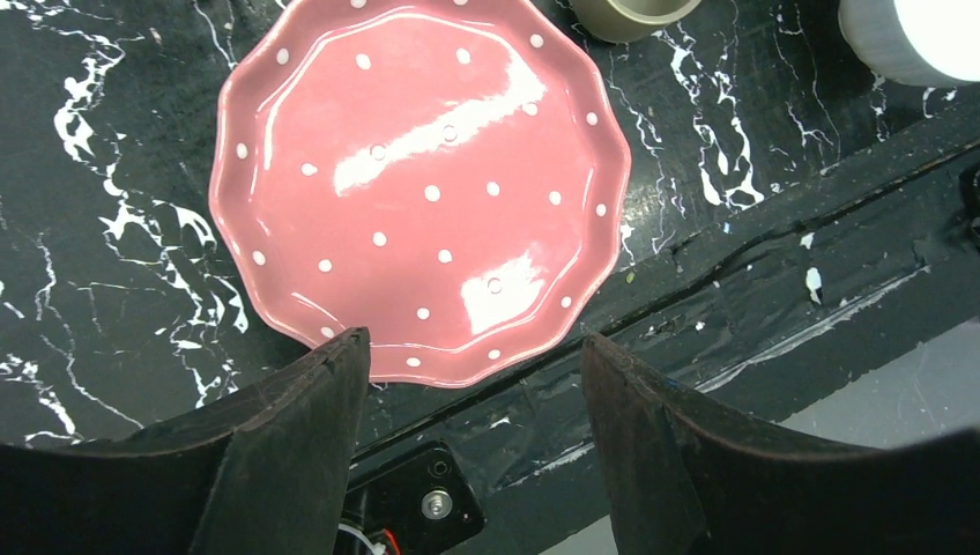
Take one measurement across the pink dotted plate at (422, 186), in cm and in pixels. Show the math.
True size ~ 19.4 cm
Edges: (209, 194), (624, 194)
Size in pixels = 624 - 209 = 415 px
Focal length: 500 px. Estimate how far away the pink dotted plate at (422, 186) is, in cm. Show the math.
Depth = focal length * true size / size in pixels = 500 * 19.4 / 415 = 23.4 cm
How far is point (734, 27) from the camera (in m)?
0.311
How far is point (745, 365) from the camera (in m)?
0.348
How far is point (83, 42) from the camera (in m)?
0.257
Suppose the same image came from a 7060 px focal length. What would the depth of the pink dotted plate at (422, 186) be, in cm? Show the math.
Depth = focal length * true size / size in pixels = 7060 * 19.4 / 415 = 330.0 cm
